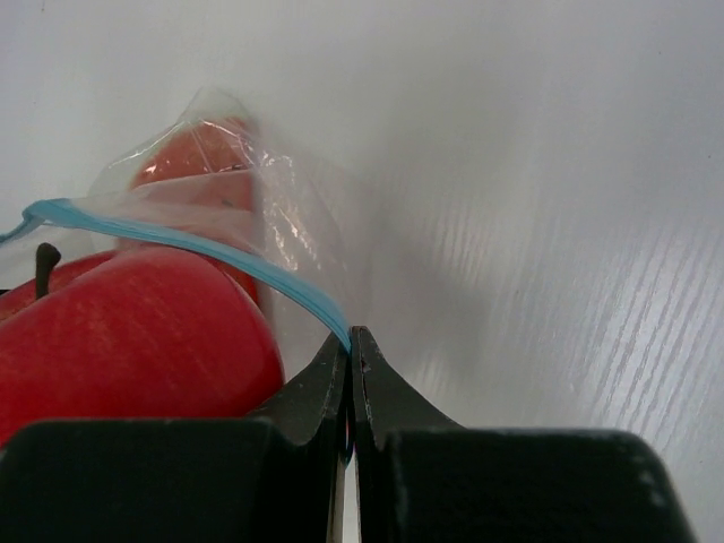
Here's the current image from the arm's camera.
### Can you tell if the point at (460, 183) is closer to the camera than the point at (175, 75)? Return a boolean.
true

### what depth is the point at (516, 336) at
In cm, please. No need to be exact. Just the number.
19

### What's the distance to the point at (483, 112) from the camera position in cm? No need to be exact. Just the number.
19

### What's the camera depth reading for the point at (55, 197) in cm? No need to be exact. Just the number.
29

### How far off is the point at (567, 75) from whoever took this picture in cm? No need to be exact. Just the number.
18

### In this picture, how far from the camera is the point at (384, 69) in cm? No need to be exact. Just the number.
21

